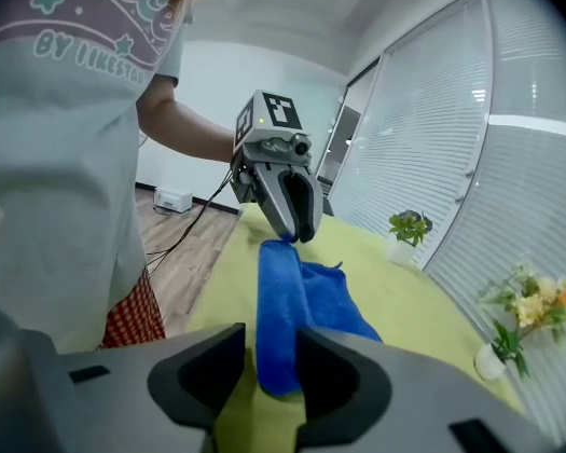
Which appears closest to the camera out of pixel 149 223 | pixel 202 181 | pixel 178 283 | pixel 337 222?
pixel 337 222

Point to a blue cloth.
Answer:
(281,283)

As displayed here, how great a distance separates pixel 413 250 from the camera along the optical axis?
39.3 centimetres

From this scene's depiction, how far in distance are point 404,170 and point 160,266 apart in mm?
1735

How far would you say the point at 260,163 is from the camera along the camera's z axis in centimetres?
19.2

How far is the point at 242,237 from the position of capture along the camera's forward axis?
0.248 m

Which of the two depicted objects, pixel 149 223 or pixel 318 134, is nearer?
pixel 149 223

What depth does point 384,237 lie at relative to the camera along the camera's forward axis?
692 mm

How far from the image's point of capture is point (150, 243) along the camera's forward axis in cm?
125.1

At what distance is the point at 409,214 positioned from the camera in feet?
1.338

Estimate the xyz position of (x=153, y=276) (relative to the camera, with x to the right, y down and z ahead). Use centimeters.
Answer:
(-96.3, 35.8, 95.6)

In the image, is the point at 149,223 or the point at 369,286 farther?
the point at 149,223

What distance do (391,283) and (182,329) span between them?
1.030 m

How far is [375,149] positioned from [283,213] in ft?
3.792

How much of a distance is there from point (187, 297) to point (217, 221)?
1.318 metres

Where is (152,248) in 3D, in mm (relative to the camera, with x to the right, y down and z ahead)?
(-1184, 179, 1202)

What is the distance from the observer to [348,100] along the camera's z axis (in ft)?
6.533

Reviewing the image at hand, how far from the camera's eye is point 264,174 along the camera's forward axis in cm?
18.7
